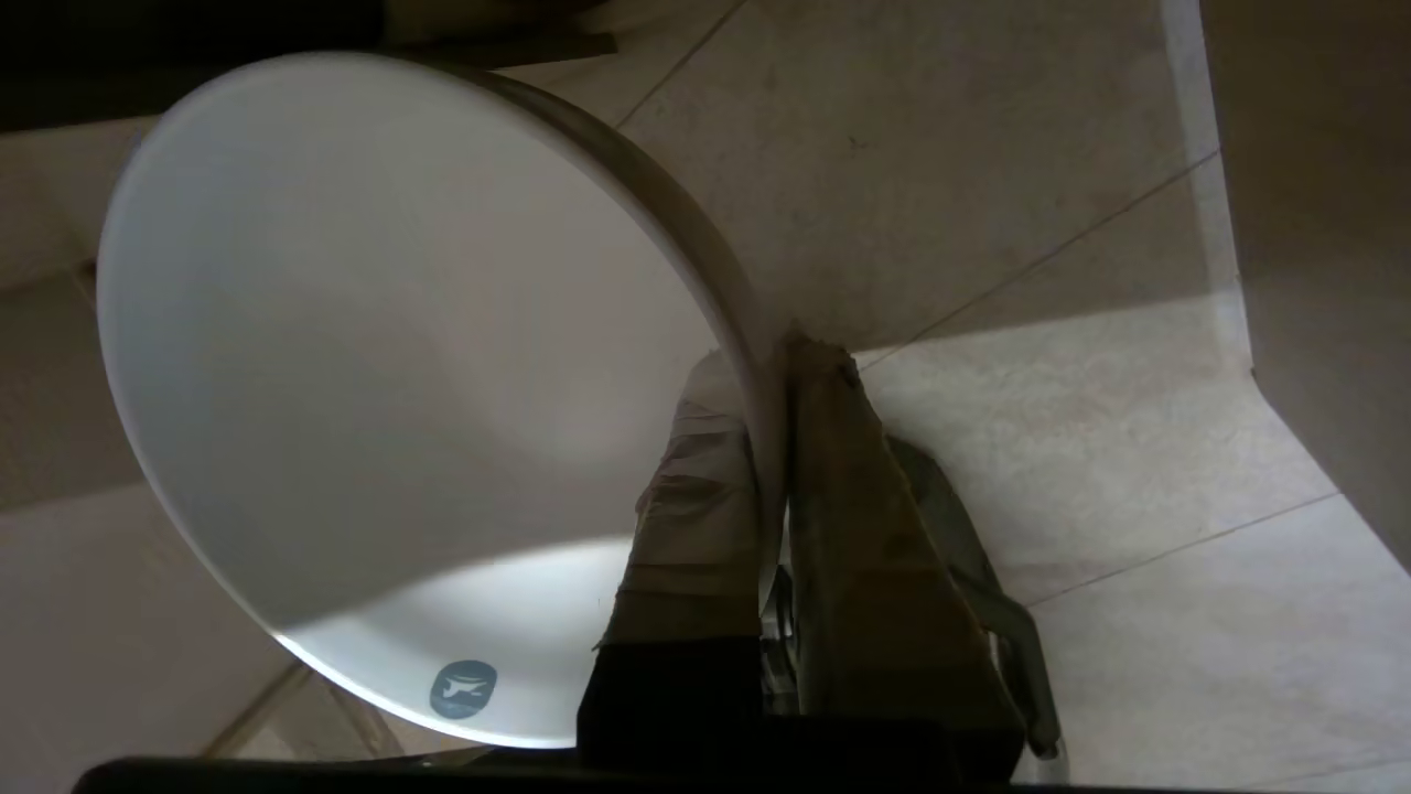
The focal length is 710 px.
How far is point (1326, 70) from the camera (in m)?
0.335
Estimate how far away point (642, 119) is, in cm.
67.9
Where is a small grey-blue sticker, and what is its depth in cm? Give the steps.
Position in the image: (463, 687)
Edges: (435, 680), (489, 698)
Size in pixels = √((489 − 435)² + (698 − 680)²) = 57 px
Actual size ≈ 1.3 cm
Distance = focal length × actual size ÷ size in pixels = 710 × 1.3 ÷ 57 = 16.2 cm
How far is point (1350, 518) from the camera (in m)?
0.648
